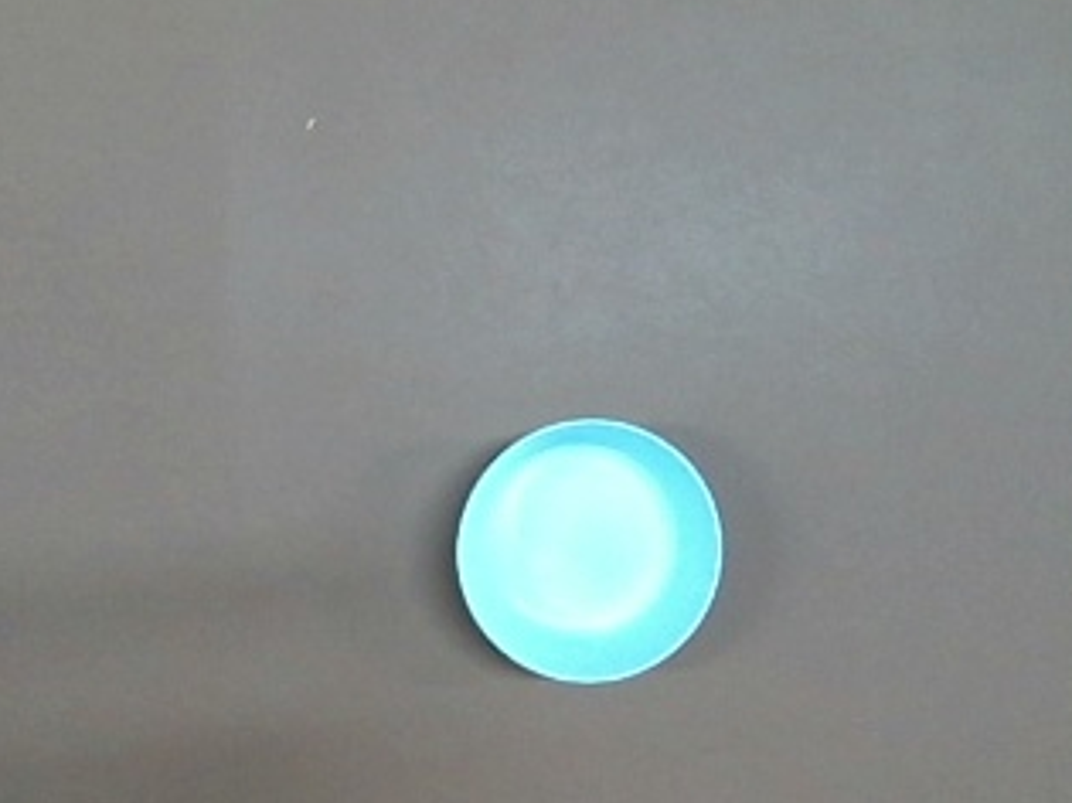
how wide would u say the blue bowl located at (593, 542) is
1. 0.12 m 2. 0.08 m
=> 1. 0.12 m
